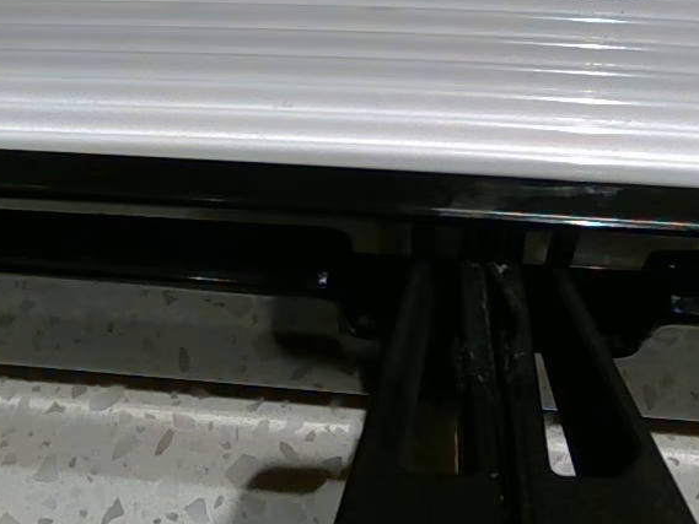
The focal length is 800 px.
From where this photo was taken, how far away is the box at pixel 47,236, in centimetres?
11.6 cm

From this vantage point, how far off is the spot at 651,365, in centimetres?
11.7 cm

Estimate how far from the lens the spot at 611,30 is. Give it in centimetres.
11.2 cm

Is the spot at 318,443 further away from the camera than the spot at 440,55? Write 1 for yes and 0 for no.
1

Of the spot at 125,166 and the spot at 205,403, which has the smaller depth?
the spot at 125,166

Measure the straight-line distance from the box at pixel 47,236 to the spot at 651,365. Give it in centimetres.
8.9 cm

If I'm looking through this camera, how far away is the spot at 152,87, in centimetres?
11.4 cm

